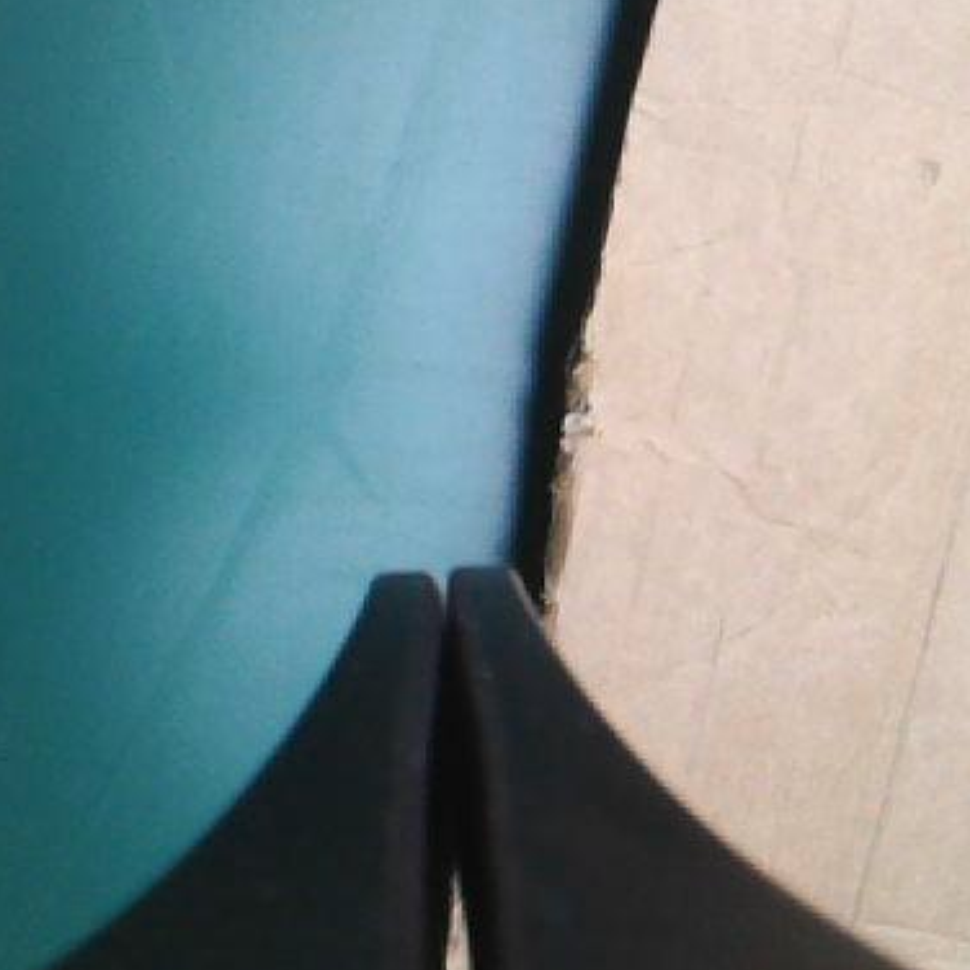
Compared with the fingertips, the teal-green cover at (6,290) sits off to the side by 8 cm to the left.
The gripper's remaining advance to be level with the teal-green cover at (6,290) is 11 cm.
